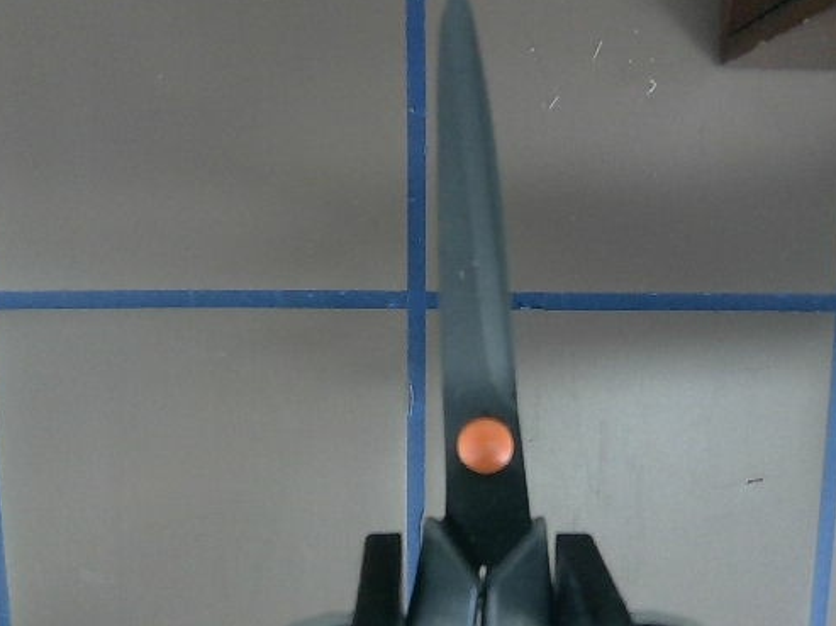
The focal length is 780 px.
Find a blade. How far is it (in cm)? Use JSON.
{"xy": [485, 504], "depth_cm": 13.8}
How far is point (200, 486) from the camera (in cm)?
44.5
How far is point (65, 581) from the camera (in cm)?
45.1
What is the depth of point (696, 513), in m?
0.452
